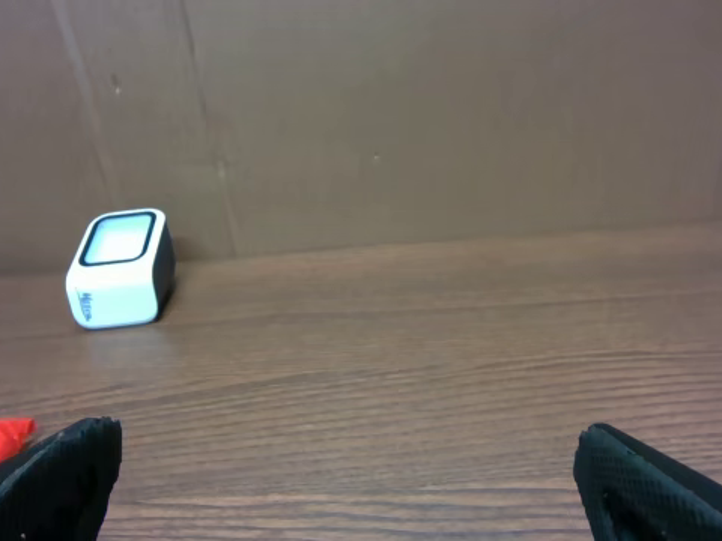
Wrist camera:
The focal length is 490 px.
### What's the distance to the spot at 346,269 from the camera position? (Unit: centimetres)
57.7 cm

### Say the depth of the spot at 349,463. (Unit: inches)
12.5 in

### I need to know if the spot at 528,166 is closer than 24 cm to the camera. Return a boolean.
false

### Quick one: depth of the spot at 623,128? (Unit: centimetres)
56.9 cm

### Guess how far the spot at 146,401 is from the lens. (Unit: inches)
15.3 in

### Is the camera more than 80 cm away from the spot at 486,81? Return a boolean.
false

